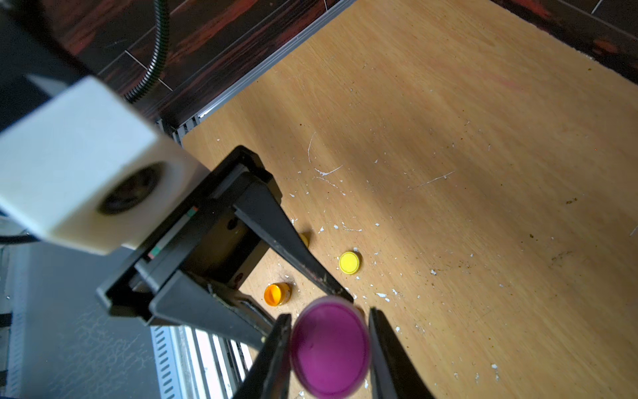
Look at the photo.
<question>Give the depth of point column 502, row 152 relative to the camera.</question>
<answer>34.4 centimetres.</answer>
<question>If you measured from the camera, would point column 447, row 67 or the lid at pixel column 330, row 349 be closer?</question>
<answer>The lid at pixel column 330, row 349.</answer>
<question>the depth at point column 139, row 247?</question>
<answer>10.9 centimetres.</answer>
<question>How far away does point column 550, row 200 sit from the point where this was shot?</question>
<answer>30.8 centimetres.</answer>
